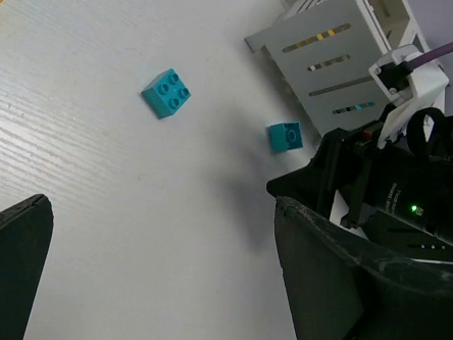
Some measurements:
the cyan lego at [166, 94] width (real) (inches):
1.4
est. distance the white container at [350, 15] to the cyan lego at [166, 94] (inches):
7.5
